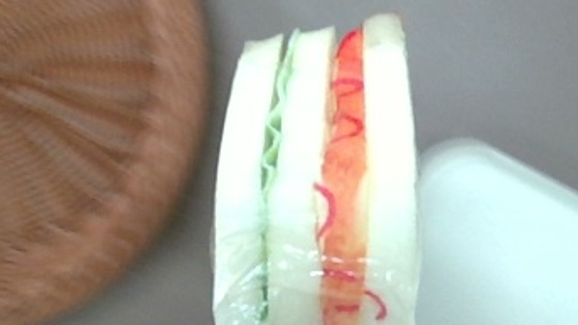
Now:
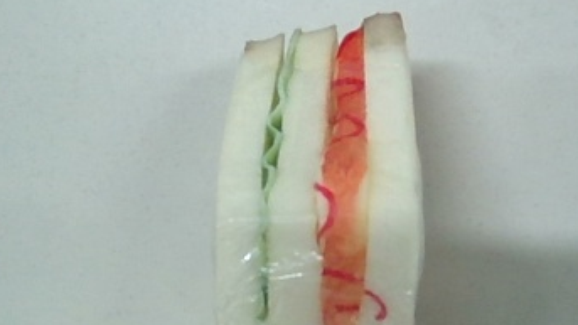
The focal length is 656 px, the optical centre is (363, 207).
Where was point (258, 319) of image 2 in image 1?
moved
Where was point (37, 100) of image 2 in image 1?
[457, 315]
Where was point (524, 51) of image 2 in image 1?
out of view
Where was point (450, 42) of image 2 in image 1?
out of view
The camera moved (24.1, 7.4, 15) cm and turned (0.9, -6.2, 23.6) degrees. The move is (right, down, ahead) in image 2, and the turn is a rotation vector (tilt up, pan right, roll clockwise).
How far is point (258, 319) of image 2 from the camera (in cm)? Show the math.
Match in image 1: it moved, so can't triangulate
Estimated depth ≈ 12.5 cm
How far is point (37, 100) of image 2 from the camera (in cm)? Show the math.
Match in image 1: (457, 315)
Lens distortion: small
Without the rotation = (457, 315) rotated by (-0.9, 6.2, -23.6) degrees = (568, 265)
Disparity in x = 568 - 37 = 531 px
Pixels from centre = 568 - 363 = 205 px
Depth = (focal length * move right - pixels from centre * move ahead) / disparity = (656 * 24.1 - 205 * 15) / 531 = (15809.6 - 3075) / 531 = 12734.6 / 531 = 24.0 cm
